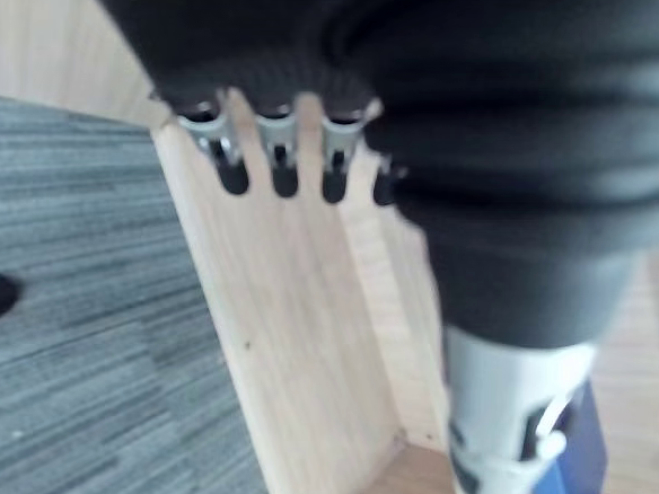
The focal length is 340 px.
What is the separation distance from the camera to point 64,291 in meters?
0.501

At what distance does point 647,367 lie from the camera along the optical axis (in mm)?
478

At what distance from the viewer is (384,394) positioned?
797 mm

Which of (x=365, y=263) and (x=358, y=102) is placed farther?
(x=365, y=263)

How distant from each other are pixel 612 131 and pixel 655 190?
0.010m

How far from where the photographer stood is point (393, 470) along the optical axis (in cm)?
72.6

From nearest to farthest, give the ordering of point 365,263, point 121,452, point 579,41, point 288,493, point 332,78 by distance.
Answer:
1. point 579,41
2. point 332,78
3. point 121,452
4. point 288,493
5. point 365,263

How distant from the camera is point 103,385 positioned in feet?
1.674

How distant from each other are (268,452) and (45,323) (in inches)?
16.55

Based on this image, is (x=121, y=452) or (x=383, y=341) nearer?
(x=121, y=452)

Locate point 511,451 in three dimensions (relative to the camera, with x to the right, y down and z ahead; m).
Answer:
(0.039, 0.043, 0.070)

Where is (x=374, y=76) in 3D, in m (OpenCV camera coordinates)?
(0.007, -0.027, 0.056)

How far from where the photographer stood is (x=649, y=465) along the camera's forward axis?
1.627 feet

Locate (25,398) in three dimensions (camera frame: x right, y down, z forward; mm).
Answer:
(-409, 204, 450)

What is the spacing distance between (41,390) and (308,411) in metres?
0.428

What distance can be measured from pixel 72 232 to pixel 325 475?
626 millimetres

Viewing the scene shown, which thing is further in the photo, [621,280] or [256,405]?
[256,405]

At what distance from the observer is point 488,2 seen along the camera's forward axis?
0.134ft

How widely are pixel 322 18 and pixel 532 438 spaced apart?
0.085 meters

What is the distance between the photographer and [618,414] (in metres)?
0.513

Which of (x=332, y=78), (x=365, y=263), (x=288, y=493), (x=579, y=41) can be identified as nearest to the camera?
(x=579, y=41)

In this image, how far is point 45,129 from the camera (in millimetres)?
522

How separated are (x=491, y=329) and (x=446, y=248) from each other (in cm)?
1.5
